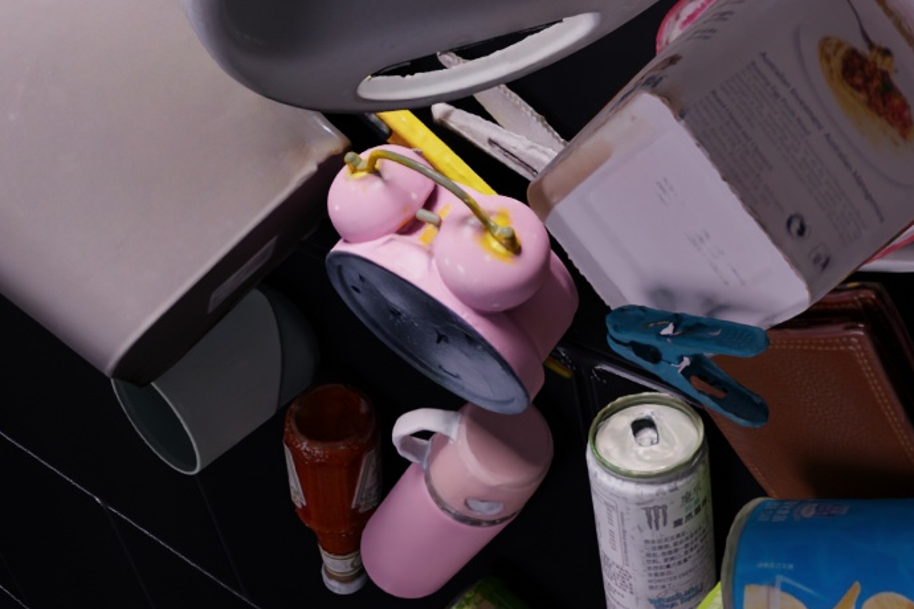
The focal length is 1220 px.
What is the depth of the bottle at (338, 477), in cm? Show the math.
Edges: (327, 383), (340, 595)
Physical size across the line of sight ≈ 14.5 cm
Size in the image = √((340 − 327)² + (595 − 383)²) = 212 px
Distance = focal length × physical size / size in the image = 1220 × 14.5 / 212 = 83.4 cm
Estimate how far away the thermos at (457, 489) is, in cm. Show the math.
Edges: (426, 408), (426, 596)
Physical size across the line of sight ≈ 11.0 cm
Size in the image = 596 − 408 = 188 px
Distance = focal length × physical size / size in the image = 1220 × 11.0 / 188 = 71.4 cm
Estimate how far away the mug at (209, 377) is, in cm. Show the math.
Edges: (140, 437), (311, 328)
Physical size across the line of sight ≈ 12.9 cm
Size in the image = √((311 − 140)² + (437 − 328)²) = 203 px
Distance = focal length × physical size / size in the image = 1220 × 12.9 / 203 = 77.5 cm
